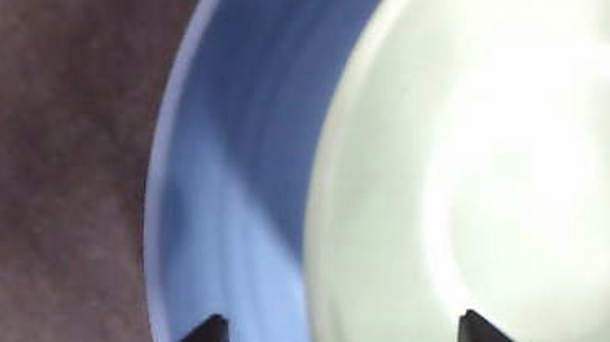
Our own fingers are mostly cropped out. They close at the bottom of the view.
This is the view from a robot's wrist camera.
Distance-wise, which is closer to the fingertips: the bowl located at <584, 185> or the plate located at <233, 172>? plate
